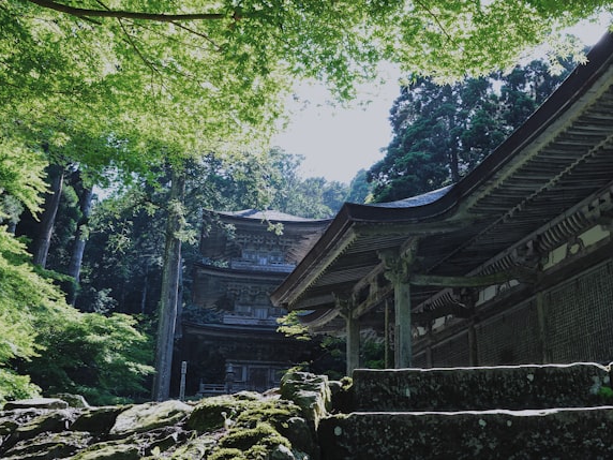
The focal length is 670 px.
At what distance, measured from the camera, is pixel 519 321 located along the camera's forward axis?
11603 mm

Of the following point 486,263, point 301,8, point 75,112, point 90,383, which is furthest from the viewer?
point 90,383

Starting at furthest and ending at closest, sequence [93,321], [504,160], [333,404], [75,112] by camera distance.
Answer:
1. [93,321]
2. [504,160]
3. [75,112]
4. [333,404]

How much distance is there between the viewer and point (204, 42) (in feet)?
20.5

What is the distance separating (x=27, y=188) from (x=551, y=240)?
27.7ft

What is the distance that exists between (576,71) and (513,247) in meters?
5.14

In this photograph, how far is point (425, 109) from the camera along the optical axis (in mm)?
37282

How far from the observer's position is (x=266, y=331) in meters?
31.7

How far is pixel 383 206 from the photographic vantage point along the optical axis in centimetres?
973

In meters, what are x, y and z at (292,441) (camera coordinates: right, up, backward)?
(-0.07, -1.11, -3.52)

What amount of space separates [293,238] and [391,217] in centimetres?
2666

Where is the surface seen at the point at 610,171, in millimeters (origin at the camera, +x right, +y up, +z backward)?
(3991, 774, -8702)

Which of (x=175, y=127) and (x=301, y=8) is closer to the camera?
(x=301, y=8)

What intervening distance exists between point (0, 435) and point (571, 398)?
376cm

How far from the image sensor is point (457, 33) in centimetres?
576

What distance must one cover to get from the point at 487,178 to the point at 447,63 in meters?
3.22

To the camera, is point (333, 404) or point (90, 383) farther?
point (90, 383)

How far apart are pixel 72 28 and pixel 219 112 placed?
4.88 ft

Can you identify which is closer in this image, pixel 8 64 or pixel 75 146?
pixel 8 64

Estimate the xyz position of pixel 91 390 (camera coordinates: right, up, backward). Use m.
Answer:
(-7.03, -5.27, -22.23)

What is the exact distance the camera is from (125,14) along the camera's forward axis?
4.65m

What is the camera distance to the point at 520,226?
10619 millimetres

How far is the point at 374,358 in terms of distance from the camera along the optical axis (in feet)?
67.9
